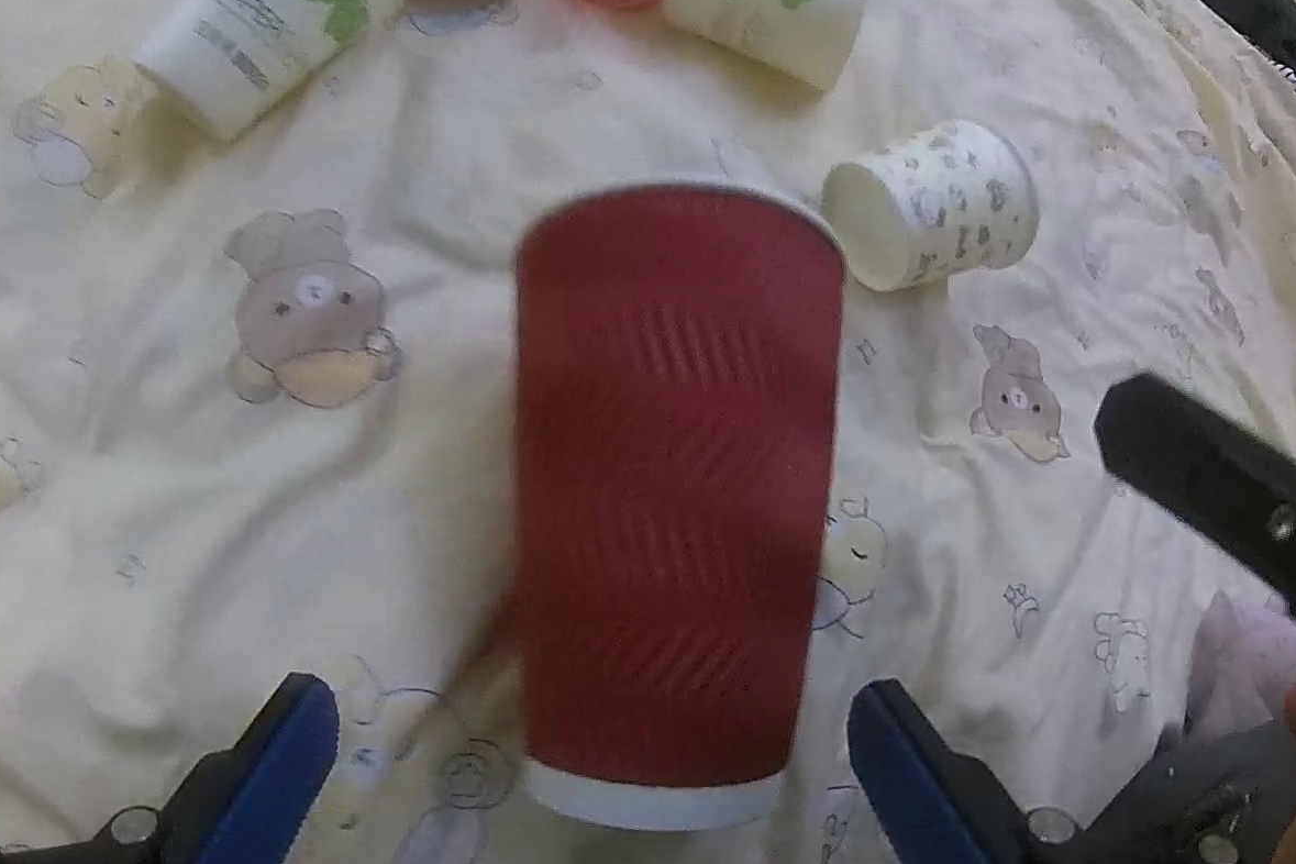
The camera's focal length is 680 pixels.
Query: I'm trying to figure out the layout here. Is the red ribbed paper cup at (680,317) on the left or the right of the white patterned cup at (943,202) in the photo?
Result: Left
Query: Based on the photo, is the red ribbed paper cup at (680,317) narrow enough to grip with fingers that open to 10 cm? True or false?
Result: True
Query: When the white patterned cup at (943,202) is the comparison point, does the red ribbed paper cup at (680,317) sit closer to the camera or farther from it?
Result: Closer
